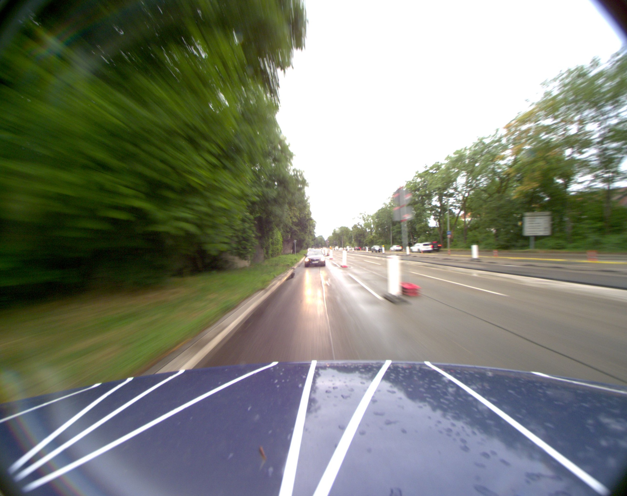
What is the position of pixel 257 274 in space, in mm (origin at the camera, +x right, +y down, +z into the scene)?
(-3103, 1264, 11836)

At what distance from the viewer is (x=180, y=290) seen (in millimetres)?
7145

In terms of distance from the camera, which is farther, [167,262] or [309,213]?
[309,213]

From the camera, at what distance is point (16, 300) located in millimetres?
6127

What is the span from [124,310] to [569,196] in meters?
41.5

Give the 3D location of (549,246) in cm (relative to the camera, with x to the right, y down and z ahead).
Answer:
(2507, -38, 2353)

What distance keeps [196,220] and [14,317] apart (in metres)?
3.96

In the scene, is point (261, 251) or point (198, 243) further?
point (261, 251)

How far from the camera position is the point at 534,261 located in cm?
1695

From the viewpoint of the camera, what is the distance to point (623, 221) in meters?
18.9

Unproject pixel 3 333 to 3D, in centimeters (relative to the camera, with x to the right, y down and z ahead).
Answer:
(-510, 135, 360)

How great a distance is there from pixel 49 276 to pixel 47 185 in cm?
390

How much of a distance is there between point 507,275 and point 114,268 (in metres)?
15.2

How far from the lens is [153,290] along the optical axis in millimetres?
5591

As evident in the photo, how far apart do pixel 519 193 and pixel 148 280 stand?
102ft

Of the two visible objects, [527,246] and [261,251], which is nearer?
[261,251]

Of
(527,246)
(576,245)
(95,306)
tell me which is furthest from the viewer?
(527,246)

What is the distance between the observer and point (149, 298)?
5.64m

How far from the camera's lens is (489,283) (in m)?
8.95

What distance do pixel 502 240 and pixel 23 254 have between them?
38389mm

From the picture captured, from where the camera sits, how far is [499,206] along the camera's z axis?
27.1 meters

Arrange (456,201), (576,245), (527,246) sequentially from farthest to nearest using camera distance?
(456,201) → (527,246) → (576,245)

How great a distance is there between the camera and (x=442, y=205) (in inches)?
1676
